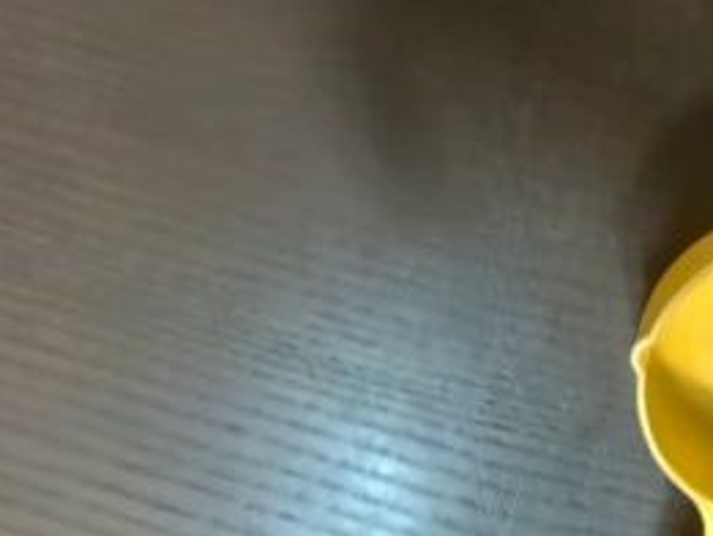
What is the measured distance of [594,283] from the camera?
0.197m

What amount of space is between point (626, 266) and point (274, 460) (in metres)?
0.095

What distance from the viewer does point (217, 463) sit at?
218 millimetres

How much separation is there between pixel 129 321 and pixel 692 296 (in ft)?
0.425

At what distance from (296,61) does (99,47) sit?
0.142 feet

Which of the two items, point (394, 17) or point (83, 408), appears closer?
point (394, 17)

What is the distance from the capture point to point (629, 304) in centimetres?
19.6

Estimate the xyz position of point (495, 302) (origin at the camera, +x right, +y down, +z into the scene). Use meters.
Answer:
(0.032, 0.008, 0.201)

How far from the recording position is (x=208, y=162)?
0.208 metres

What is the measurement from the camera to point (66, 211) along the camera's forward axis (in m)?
0.215

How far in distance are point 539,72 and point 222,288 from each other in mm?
86

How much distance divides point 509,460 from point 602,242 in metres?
0.056

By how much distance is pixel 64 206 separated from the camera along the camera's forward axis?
8.47 inches

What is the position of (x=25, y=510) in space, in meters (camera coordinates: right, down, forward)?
(-0.081, 0.061, 0.229)

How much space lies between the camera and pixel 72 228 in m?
0.216

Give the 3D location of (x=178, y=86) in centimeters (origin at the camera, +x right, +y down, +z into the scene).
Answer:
(-3.8, -3.9, 20.6)

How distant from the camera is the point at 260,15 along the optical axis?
0.659ft

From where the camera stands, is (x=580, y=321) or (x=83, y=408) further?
(x=83, y=408)

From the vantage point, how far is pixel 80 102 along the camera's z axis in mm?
211

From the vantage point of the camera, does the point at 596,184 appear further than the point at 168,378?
No

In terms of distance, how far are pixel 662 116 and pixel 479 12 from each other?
0.045 metres
